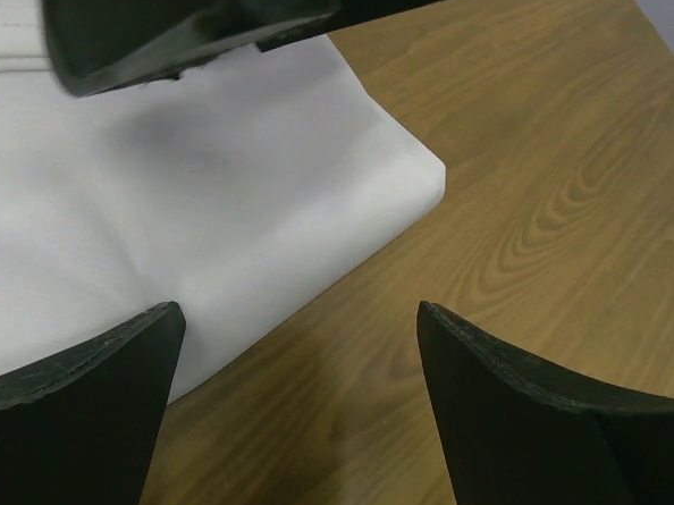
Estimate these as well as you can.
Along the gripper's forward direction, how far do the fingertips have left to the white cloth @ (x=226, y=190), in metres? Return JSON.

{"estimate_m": 0.045}

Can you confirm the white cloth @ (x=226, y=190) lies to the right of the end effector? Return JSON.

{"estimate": false}

